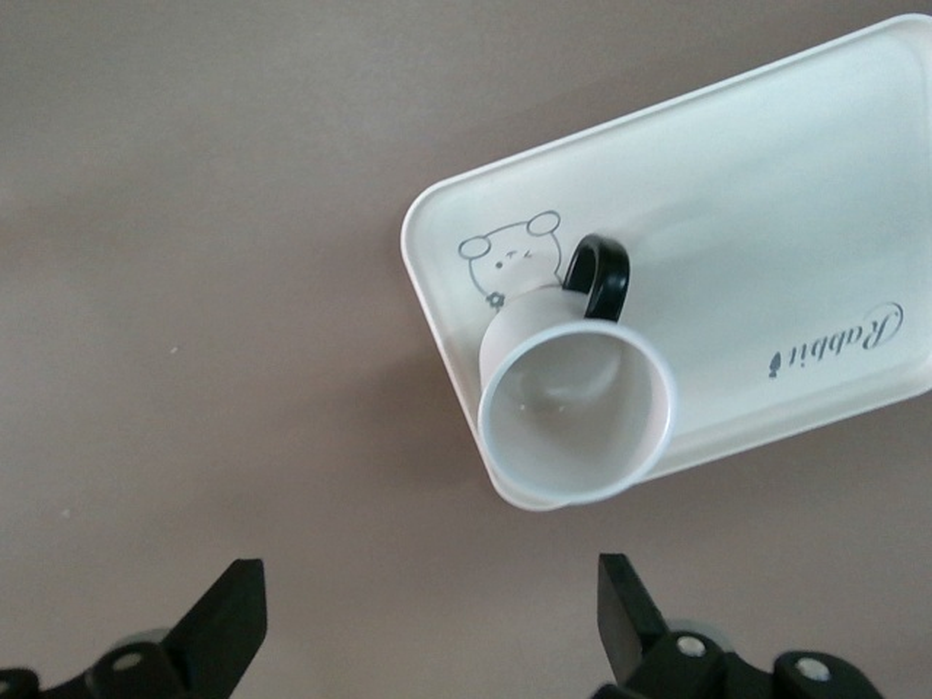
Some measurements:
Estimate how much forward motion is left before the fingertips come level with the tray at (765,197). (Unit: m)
0.165m
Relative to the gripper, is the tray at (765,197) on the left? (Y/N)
N
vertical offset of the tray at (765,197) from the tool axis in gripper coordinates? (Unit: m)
Up: 0.138m
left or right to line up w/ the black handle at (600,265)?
Right
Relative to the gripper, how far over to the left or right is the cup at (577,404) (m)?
Right: 0.076m
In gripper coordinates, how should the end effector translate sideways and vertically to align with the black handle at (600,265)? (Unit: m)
Right: 0.070m, up: 0.095m
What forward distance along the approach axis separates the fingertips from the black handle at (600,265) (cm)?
10.3cm
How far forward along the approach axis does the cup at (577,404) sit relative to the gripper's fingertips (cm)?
19.0cm
